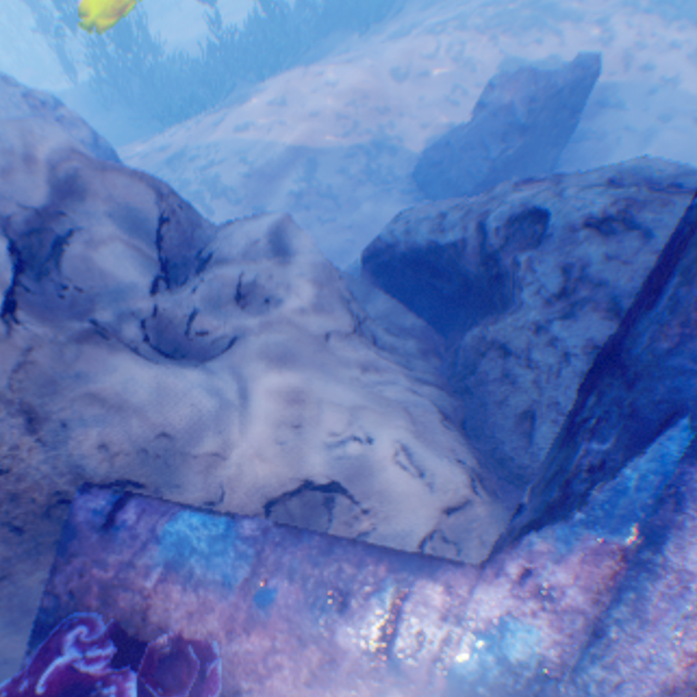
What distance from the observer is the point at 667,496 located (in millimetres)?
2876

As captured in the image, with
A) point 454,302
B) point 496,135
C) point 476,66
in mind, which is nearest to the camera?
point 454,302

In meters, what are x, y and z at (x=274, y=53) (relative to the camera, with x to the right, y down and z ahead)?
(-2.15, -7.56, 19.53)

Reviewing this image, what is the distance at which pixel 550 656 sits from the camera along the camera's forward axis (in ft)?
9.06

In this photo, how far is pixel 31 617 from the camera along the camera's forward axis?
4176mm

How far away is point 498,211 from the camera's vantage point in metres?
5.82

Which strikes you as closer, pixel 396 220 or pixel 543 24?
pixel 396 220

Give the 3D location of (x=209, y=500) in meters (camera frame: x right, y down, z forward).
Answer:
(-0.89, 0.97, 4.24)

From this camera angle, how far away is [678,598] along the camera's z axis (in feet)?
8.98

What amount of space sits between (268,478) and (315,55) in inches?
673

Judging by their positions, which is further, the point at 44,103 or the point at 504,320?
the point at 44,103

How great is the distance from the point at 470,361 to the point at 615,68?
33.4 feet

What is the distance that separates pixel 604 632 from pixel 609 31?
14.1 meters

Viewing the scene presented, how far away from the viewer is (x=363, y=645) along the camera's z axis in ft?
9.33

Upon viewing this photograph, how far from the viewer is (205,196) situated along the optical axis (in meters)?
12.0

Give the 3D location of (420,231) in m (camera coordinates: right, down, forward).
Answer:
(0.56, -0.98, 6.56)

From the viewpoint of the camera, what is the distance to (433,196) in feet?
40.0

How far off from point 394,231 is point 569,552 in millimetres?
4418

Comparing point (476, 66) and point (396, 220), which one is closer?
point (396, 220)

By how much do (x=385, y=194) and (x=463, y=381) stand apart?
711 cm

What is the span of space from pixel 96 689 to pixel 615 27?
15181 millimetres

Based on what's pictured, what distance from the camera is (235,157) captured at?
41.9 ft

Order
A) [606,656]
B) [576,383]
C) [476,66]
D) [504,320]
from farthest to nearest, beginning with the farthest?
[476,66] > [504,320] > [576,383] > [606,656]
